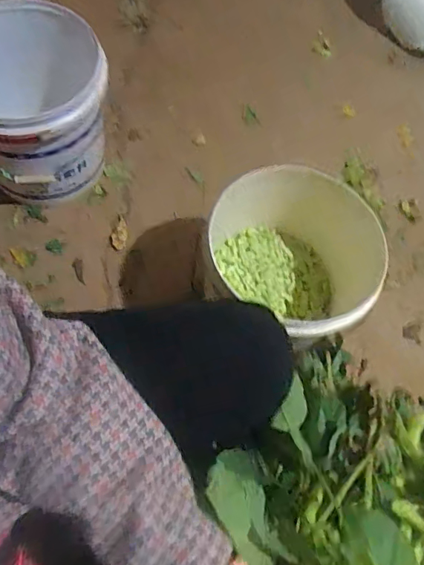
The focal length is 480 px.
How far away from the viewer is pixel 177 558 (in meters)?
0.335

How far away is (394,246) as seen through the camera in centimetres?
93.8

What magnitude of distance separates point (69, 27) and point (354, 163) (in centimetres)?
58.7

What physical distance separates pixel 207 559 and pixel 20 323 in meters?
0.211

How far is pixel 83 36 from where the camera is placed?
2.552ft

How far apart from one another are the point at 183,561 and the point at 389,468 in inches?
8.84

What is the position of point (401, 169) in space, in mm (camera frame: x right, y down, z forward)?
(405, -243, 1050)

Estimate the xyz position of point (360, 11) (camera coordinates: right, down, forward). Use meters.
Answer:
(0.383, -0.703, 1.250)

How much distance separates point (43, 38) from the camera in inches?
30.47

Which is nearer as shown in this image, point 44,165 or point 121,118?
point 44,165

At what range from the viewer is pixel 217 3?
3.724 feet

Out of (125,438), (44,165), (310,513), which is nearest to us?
(125,438)

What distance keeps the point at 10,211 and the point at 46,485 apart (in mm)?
653

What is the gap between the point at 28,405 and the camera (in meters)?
0.324

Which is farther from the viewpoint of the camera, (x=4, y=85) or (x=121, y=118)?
(x=121, y=118)

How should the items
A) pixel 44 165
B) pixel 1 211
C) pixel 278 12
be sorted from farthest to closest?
pixel 278 12 → pixel 1 211 → pixel 44 165

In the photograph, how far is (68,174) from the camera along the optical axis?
2.643 ft

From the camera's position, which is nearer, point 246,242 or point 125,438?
point 125,438

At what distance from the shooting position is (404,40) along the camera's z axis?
1.242 metres

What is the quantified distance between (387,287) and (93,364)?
66.2 cm

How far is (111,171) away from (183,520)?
2.347ft

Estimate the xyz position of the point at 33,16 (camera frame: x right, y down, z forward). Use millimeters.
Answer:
(-283, -422, 737)

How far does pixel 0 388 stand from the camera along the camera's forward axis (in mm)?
301
